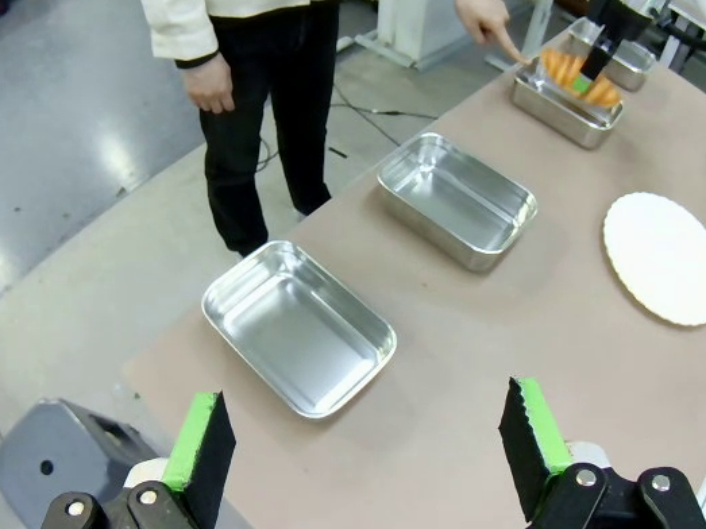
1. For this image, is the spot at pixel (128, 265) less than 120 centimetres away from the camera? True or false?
False
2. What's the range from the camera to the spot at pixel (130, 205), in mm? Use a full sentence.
Looking through the camera, the spot at pixel (130, 205) is about 1773 millimetres away.
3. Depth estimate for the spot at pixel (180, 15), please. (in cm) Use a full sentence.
From the lens, the spot at pixel (180, 15) is about 66.5 centimetres away.
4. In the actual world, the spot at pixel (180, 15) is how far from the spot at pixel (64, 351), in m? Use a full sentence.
Measured in 3D, the distance from the spot at pixel (180, 15) to the spot at pixel (64, 351) is 1.250 metres.
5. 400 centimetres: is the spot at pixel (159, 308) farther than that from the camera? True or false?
False
